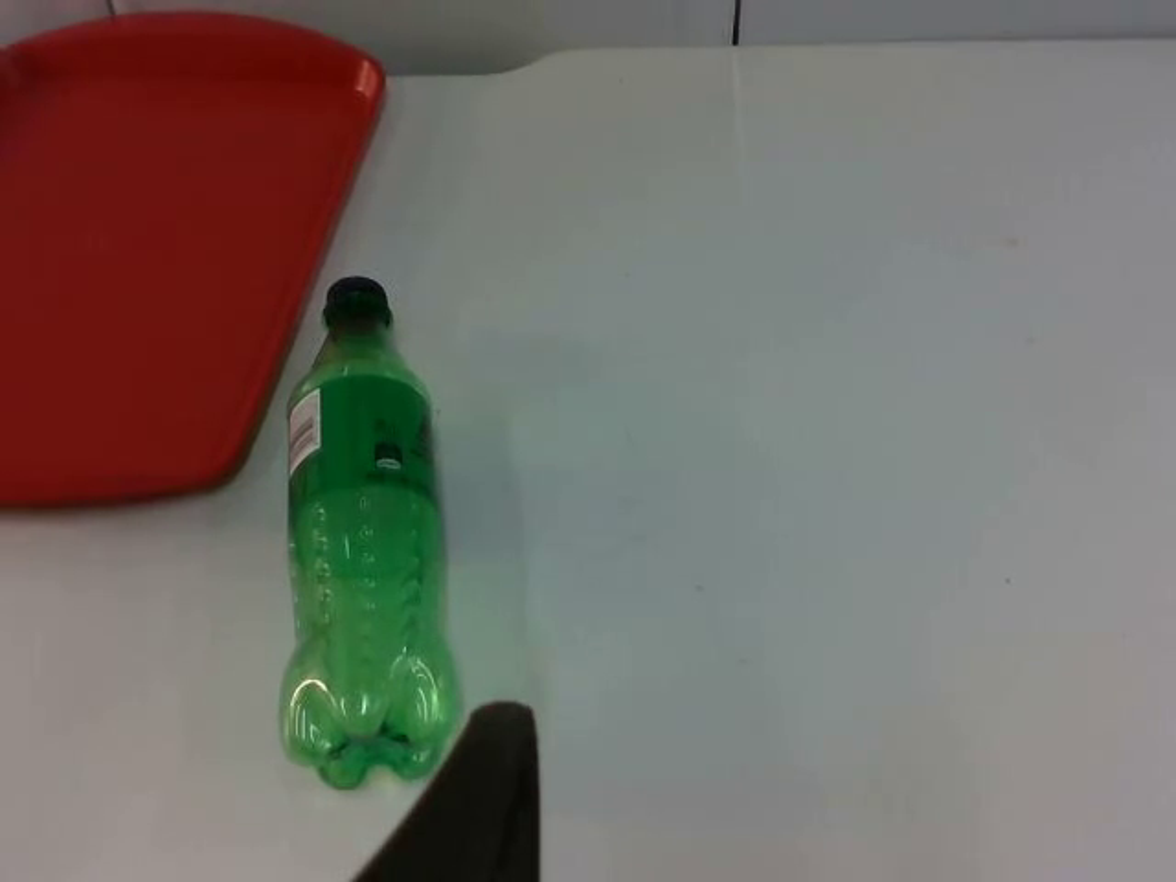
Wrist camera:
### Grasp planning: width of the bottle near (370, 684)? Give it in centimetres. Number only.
5.7

